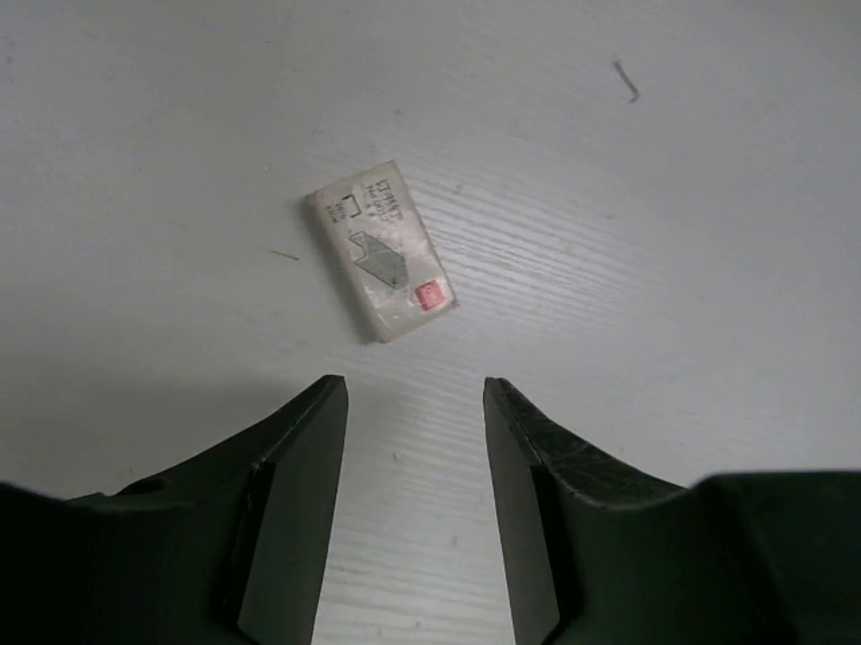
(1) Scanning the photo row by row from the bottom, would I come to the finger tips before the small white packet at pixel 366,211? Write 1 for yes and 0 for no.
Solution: 1
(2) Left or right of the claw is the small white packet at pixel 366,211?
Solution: left
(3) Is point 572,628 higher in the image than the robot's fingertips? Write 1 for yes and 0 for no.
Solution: 0
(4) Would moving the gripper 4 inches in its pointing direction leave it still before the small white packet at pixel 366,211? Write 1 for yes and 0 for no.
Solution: 0
